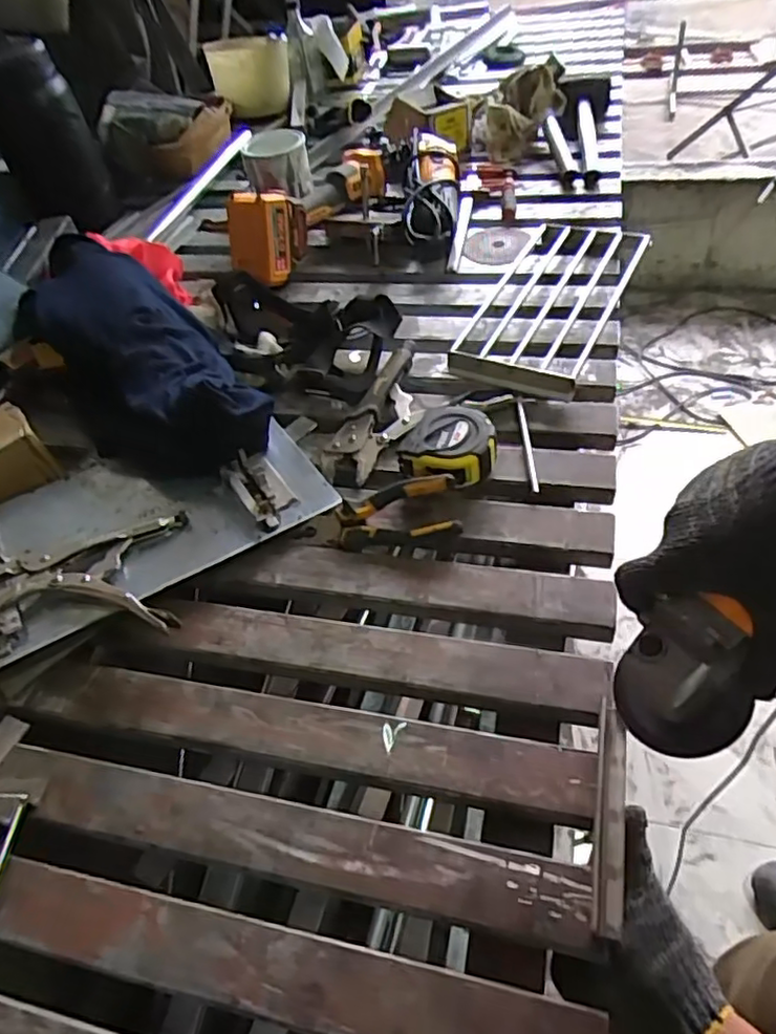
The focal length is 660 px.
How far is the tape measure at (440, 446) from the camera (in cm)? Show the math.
Edge pixels: (396, 449), (496, 448)
Physical size across the view ≈ 9.9 cm
Size in pixels = √((496 - 396)² + (449 - 448)²) = 100 px
Depth = focal length · physical size / size in pixels = 660 · 9.9 / 100 = 65.3 cm
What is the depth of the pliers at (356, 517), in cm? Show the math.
Edge pixels: (314, 542), (458, 520)
Physical size across the view ≈ 13.8 cm
Size in pixels = √((458 - 314)² + (542 - 520)²) = 146 px
Depth = focal length · physical size / size in pixels = 660 · 13.8 / 146 = 62.4 cm
